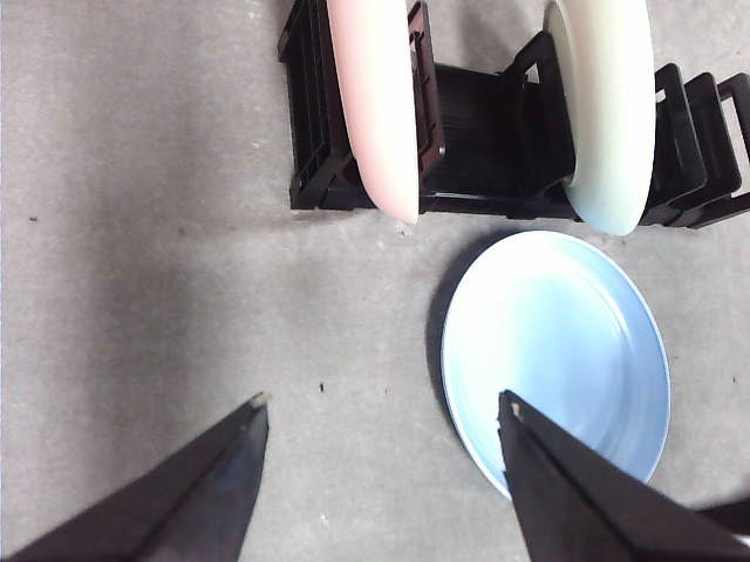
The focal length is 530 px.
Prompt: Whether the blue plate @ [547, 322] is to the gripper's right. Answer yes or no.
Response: Yes.

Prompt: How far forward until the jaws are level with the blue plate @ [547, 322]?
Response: 0.269 m.

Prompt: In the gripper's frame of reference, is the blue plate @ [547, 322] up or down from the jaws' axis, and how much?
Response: Down 0.102 m.

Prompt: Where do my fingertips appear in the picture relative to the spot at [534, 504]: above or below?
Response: Above.

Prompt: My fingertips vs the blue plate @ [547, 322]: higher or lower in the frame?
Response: Lower.

